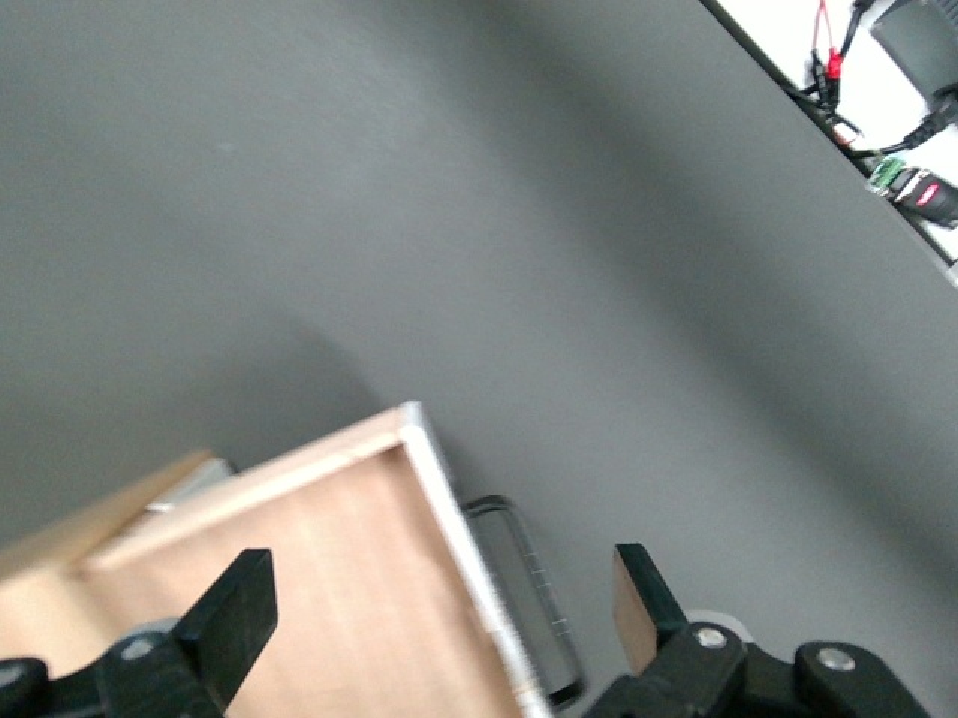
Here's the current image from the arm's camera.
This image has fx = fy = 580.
<question>Looking down the gripper's axis, how far ahead of the tips is the handle at (x=544, y=588)?
Options: 9.7 cm | 36.8 cm | 71.7 cm | 18.9 cm</question>
<answer>36.8 cm</answer>
<question>Looking through the wrist camera, do I go up or down to face the handle at (x=544, y=588) head-on?
Options: up | down</question>
<answer>down</answer>
<question>gripper to the handle at (x=544, y=588): go left or go right?
Options: right | left</question>
<answer>right</answer>
